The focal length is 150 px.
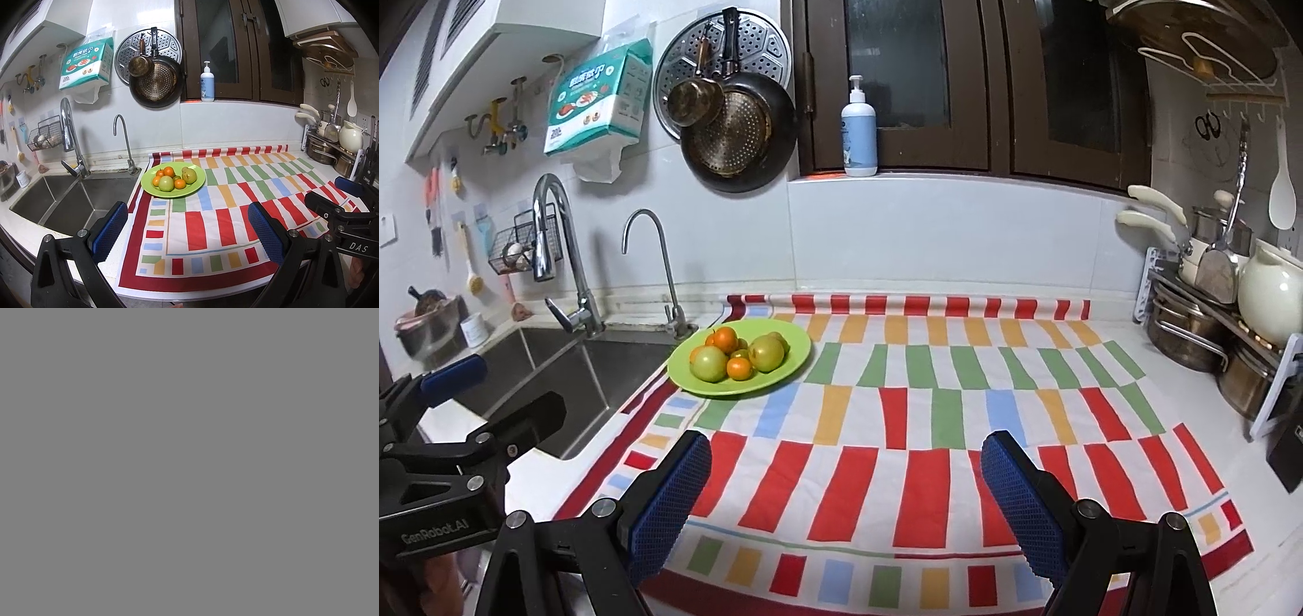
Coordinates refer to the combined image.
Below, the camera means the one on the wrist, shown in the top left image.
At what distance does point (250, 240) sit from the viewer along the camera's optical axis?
0.27 m

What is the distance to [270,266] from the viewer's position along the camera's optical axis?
0.640 ft

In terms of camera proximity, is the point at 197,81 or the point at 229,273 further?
the point at 197,81

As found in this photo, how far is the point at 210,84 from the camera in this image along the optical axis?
56.0cm

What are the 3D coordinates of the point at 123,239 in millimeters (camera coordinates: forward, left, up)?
(280, 151, -184)

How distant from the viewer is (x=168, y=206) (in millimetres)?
388

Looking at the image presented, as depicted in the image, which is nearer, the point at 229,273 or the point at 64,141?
the point at 229,273

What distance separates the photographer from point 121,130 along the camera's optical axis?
0.61 m

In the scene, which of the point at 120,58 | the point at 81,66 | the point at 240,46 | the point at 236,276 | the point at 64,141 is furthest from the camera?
the point at 240,46

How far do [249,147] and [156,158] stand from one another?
1.472 feet

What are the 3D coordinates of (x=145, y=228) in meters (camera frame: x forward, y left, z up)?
(0.315, 0.103, -0.164)

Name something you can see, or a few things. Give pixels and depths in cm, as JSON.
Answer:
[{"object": "green plate", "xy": [197, 186], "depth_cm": 43.9}, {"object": "yellow-green pear-like fruit", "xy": [189, 175], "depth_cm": 45.9}, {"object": "cloth", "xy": [227, 213], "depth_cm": 35.0}, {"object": "green round fruit", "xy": [166, 184], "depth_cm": 43.1}, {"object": "steel double sink", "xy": [69, 201], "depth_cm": 42.3}]

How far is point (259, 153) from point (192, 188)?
1.469 ft

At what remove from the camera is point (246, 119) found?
0.63 meters

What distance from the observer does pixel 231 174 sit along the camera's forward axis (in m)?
0.52

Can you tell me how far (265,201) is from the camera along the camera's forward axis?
0.37 m

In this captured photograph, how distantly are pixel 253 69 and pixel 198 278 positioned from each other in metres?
0.84

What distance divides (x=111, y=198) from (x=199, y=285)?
41.8 centimetres
